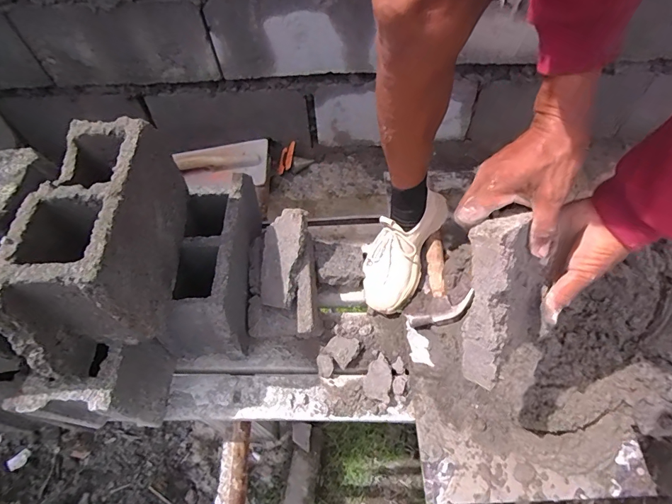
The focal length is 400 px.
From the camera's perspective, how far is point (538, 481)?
2.100 feet

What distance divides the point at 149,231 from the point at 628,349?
818 millimetres

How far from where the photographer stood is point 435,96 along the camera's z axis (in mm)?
512

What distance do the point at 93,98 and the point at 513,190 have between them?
112.7 cm

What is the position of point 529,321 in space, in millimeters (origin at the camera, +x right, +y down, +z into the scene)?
(236, 84, 488)

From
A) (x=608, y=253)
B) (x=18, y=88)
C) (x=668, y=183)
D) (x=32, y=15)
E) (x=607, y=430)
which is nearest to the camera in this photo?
(x=668, y=183)

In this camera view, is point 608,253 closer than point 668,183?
No

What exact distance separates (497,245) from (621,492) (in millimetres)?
559

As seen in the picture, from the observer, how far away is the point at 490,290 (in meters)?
0.382

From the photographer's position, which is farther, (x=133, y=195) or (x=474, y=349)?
(x=133, y=195)

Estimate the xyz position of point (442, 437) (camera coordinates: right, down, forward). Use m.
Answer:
(0.180, 0.312, 0.675)

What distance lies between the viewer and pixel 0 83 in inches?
39.15

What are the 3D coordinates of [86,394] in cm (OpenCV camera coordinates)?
(-34.6, 19.8, 56.2)

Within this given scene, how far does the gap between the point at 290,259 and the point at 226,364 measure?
24.9cm

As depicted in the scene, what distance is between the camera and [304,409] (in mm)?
718

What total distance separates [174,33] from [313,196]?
500mm

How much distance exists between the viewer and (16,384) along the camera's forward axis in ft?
1.894

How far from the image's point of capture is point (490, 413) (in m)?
0.689

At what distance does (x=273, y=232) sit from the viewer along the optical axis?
0.771m

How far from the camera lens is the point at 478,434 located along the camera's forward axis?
67.0cm

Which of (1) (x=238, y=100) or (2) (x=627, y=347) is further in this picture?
(1) (x=238, y=100)

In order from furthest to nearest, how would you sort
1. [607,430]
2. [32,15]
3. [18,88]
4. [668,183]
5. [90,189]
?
1. [18,88]
2. [32,15]
3. [607,430]
4. [90,189]
5. [668,183]

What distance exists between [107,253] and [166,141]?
731 millimetres
